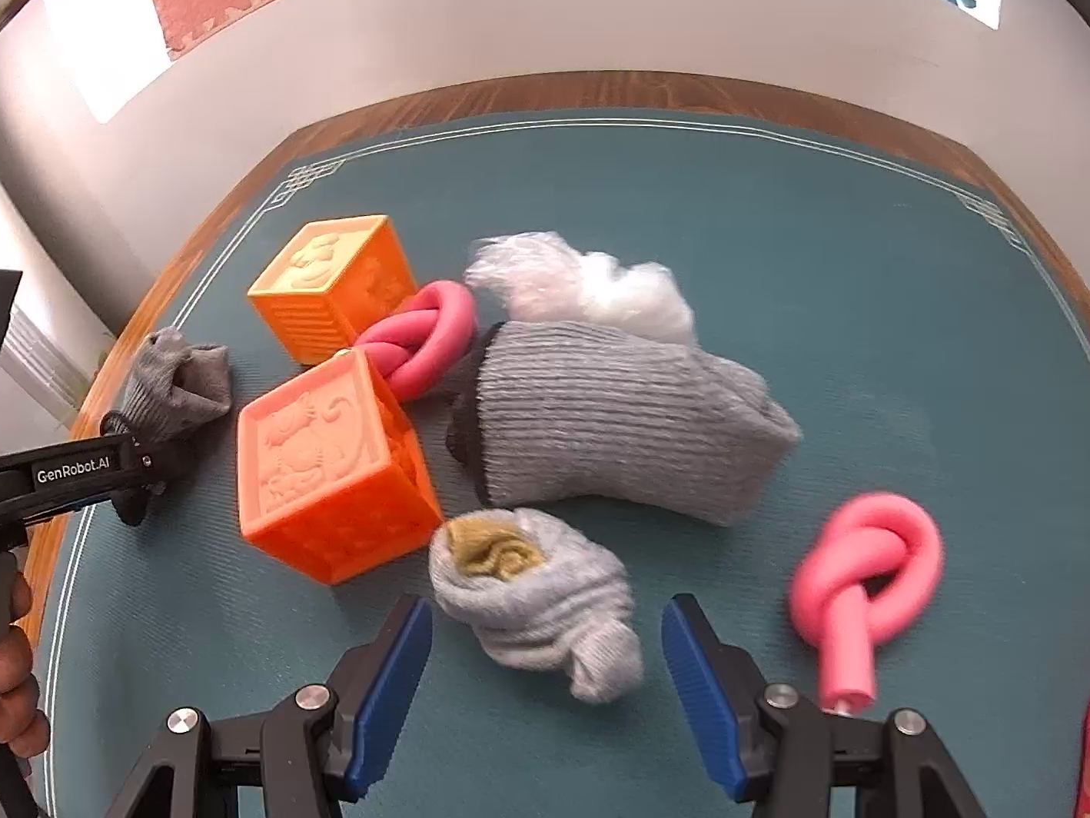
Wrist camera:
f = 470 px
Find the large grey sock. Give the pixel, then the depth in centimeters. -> (x=617, y=419), 13 cm
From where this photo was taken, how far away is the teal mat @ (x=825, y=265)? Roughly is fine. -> Along the camera's viewing axis, the teal mat @ (x=825, y=265) is 21 cm out.
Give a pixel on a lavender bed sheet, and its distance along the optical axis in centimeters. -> I can't find the lavender bed sheet in this picture.
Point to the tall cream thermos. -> I can't tell, because I don't see any tall cream thermos.
